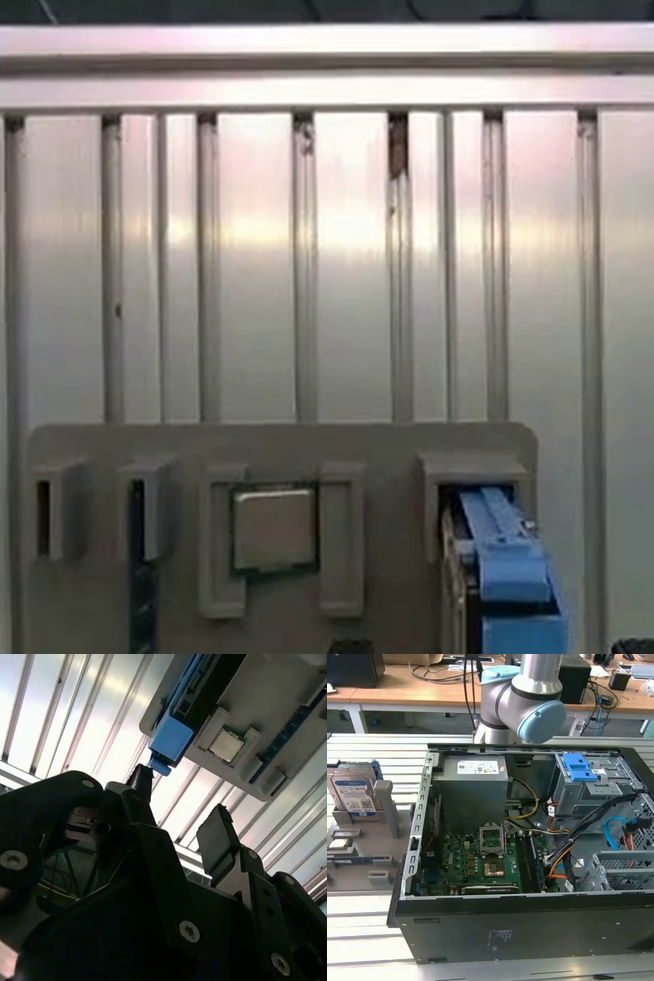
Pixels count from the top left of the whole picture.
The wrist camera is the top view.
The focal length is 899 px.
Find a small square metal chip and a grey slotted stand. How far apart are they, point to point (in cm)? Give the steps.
Small square metal chip: pixel (274, 531), depth ~ 35.5 cm
Grey slotted stand: pixel (174, 465), depth ~ 36.0 cm
Gap across the image ~ 4.8 cm
Depth gap = 36.0 - 35.5 = 0.5 cm
Total distance = sqrt(gap across the image**2 + depth gap**2) = sqrt(4.8**2 + 0.5**2) = 4.8 cm
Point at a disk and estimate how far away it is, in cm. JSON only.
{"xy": [501, 621], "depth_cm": 21.5}
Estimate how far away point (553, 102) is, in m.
0.379
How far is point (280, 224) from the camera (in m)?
0.374
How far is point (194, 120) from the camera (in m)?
0.373
